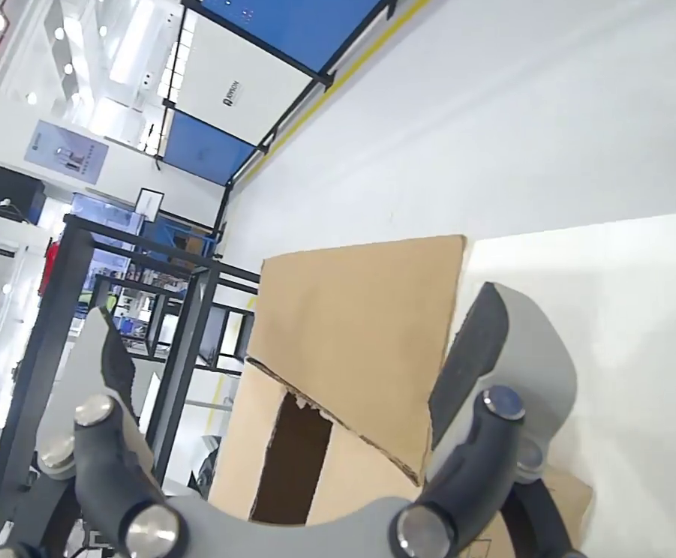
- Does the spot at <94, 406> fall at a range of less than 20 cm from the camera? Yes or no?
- yes
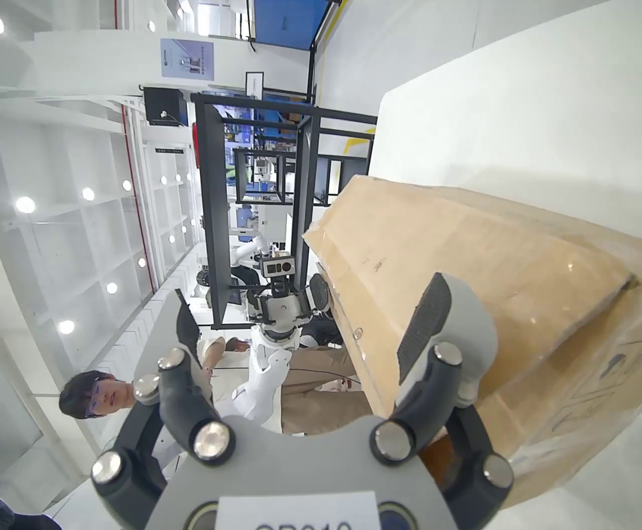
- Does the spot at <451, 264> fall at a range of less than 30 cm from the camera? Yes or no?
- yes
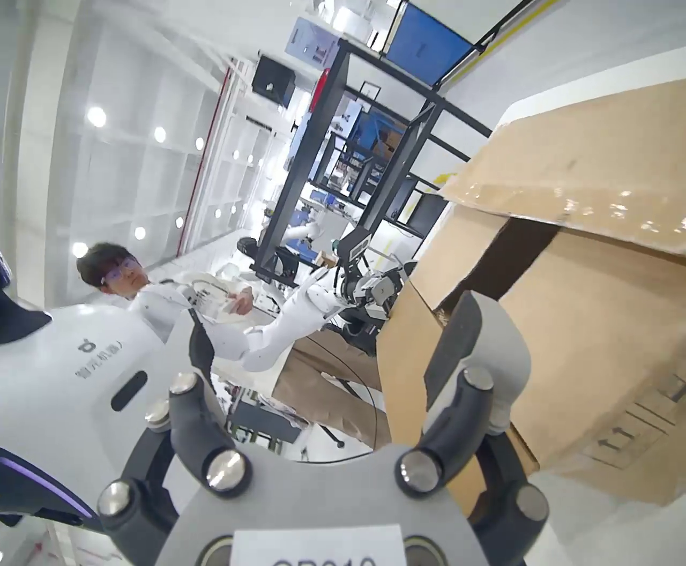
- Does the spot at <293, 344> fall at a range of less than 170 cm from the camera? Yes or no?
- yes
